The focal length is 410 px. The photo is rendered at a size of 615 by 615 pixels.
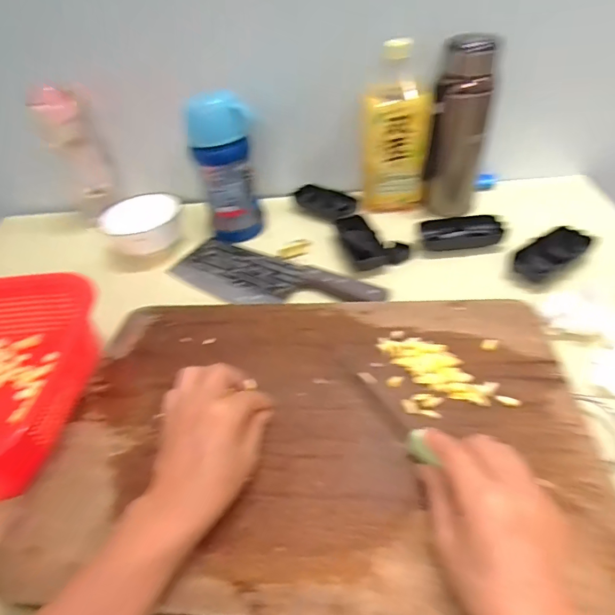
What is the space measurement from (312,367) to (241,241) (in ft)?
0.93

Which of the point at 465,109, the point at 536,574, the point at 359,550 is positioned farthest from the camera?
the point at 465,109

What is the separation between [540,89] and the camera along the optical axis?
2.581ft

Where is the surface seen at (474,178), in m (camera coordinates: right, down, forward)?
(0.235, -0.181, 0.580)

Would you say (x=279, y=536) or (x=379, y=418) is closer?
(x=279, y=536)

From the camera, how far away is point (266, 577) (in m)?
0.27

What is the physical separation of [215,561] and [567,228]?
525mm

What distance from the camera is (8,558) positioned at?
0.968 ft

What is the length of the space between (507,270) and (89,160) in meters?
0.63

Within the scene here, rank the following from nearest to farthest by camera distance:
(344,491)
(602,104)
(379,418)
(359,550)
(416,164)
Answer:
1. (359,550)
2. (344,491)
3. (379,418)
4. (416,164)
5. (602,104)

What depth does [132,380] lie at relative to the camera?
40.0 centimetres

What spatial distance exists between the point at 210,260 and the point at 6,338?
0.846ft

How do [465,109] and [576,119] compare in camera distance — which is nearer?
[465,109]

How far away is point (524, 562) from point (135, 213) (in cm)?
61.2

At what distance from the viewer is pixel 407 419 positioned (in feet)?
1.11

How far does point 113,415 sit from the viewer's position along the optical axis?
38.2 centimetres

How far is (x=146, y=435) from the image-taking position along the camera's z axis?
1.164ft

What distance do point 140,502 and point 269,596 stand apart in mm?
102

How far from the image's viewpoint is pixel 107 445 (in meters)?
0.35

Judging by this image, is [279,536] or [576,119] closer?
[279,536]

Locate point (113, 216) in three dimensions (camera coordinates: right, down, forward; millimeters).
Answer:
(-274, -128, 583)

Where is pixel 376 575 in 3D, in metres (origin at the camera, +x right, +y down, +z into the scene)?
(0.044, 0.172, 0.265)

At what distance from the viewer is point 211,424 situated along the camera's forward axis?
0.947 feet
